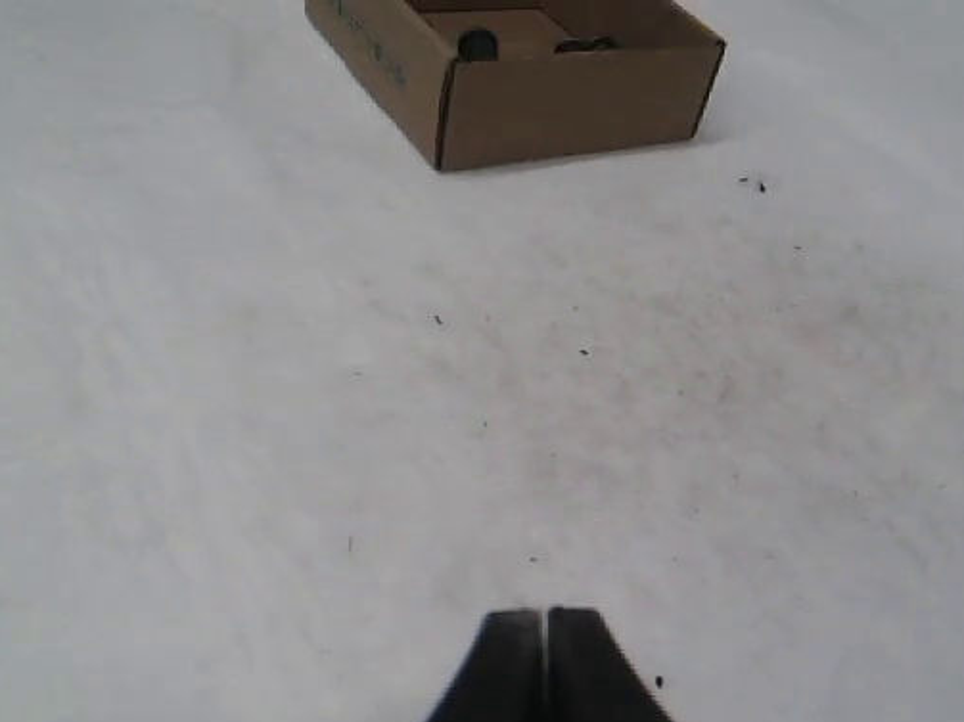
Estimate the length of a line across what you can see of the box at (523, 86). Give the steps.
True size: about 17.3 cm
Endpoints: (361, 86), (713, 86)
Apparent size = 713 - 361 = 352 px
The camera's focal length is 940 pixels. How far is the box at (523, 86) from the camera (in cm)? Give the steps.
Distance from the camera = focal length * true size / apparent size = 940 * 17.3 / 352 = 46.2 cm
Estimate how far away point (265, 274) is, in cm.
34.7
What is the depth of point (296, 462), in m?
0.288
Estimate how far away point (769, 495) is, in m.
0.319
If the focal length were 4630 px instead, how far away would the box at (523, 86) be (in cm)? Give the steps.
Distance from the camera = focal length * true size / apparent size = 4630 * 17.3 / 352 = 227.6 cm
